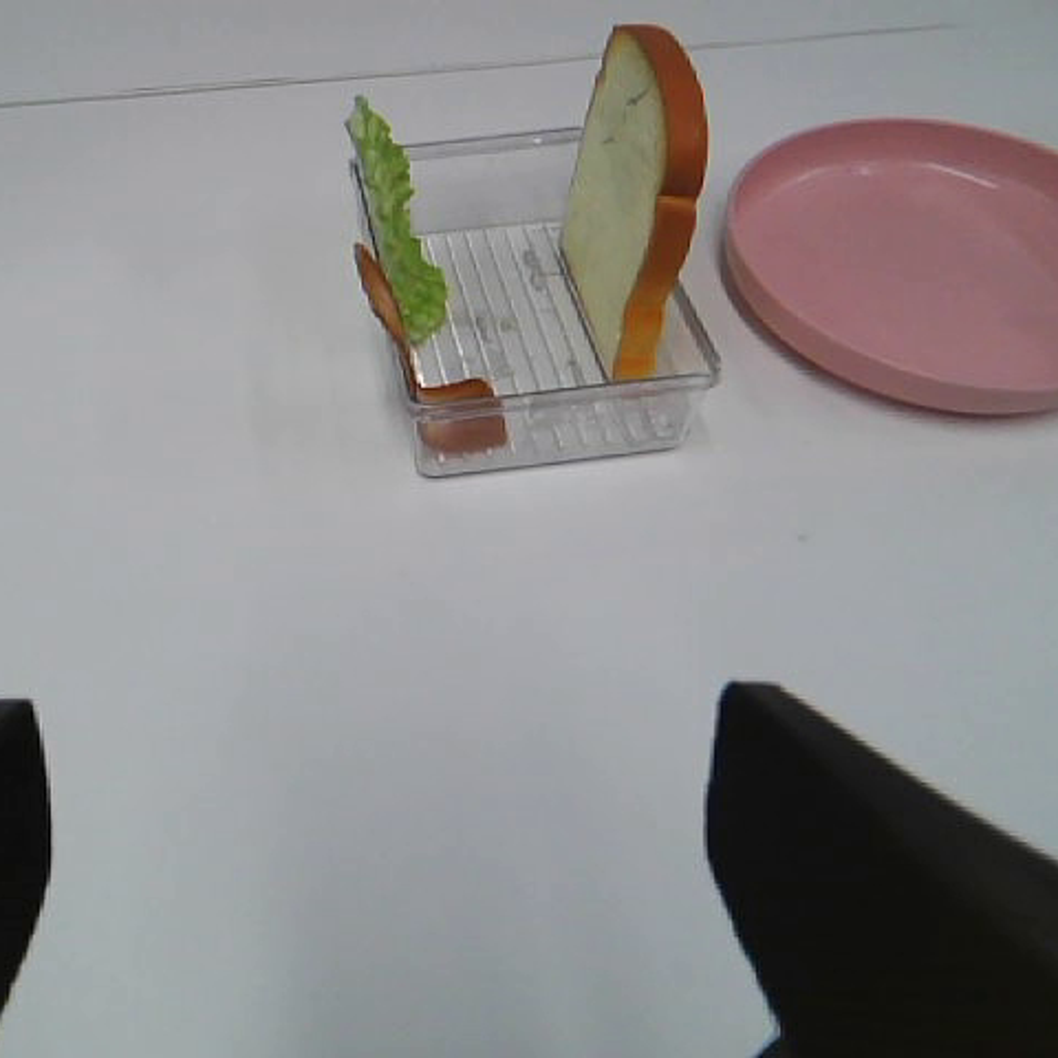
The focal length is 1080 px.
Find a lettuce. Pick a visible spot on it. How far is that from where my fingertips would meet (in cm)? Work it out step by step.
Where the fingertips would meet: at (370, 766), depth ≈ 12.1 cm
Lettuce: at (422, 287), depth ≈ 51.3 cm
Forward = object depth - fingertip depth = 51.3 - 12.1 = 39.2 cm
Right of the fingertips ≈ 2.4 cm
Down from the fingertips ≈ -12.3 cm
Straight-line distance = √(forward² + right² + down²) = √(39.2² + 2.4² + (-12.3)²) = 41.2 cm
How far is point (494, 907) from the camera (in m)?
0.36
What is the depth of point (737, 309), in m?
0.55
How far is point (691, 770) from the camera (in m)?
0.39
